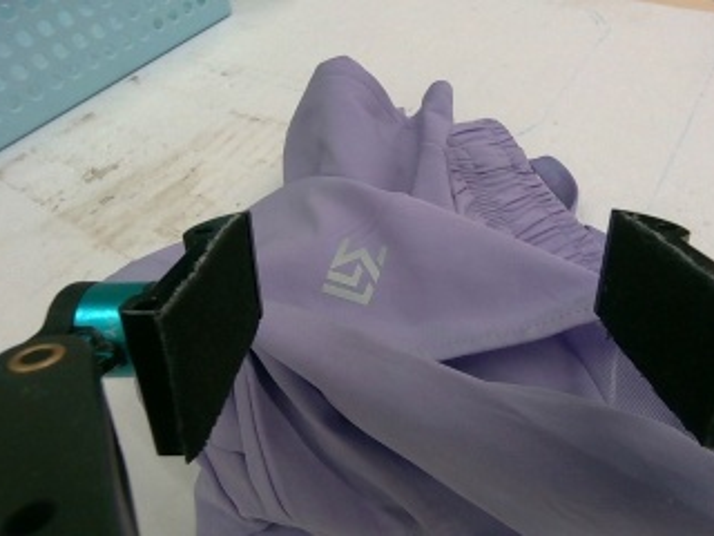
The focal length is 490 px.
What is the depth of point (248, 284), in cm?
10.0
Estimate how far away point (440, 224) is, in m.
0.158
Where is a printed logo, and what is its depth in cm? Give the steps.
Pixel: (353, 262)
Edges: (345, 297), (362, 249)
Size in pixels = √((362 - 345)² + (297 - 249)²) = 51 px
Actual size ≈ 1.7 cm
Distance from the camera = focal length × actual size / size in pixels = 490 × 1.7 / 51 = 16.3 cm
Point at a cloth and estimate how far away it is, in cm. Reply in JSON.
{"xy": [445, 409], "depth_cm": 10.7}
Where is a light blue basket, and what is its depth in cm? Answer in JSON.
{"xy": [16, 59], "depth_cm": 32.6}
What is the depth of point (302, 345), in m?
0.123
